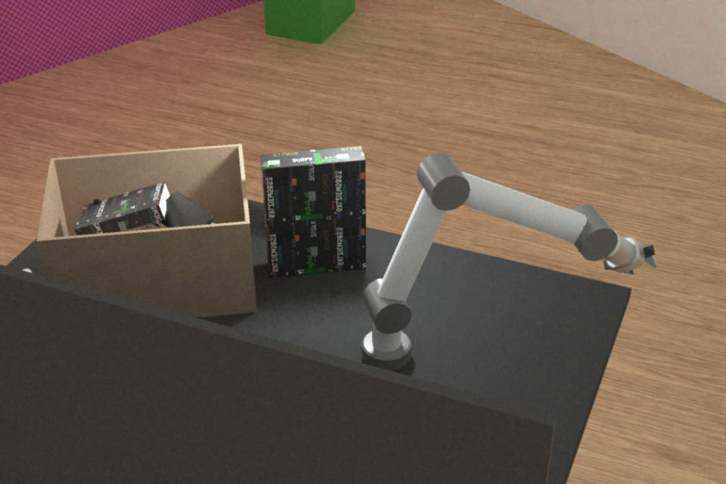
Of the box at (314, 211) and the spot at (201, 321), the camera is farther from the box at (314, 211).
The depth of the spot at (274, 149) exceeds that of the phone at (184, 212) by 2.3m.
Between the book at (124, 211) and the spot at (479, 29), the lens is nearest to the book at (124, 211).
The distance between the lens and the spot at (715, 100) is 4.8m.
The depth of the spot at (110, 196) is 2.4m.
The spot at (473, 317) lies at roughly 2.2m from the camera.
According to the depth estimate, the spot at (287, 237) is 2.3m from the camera.
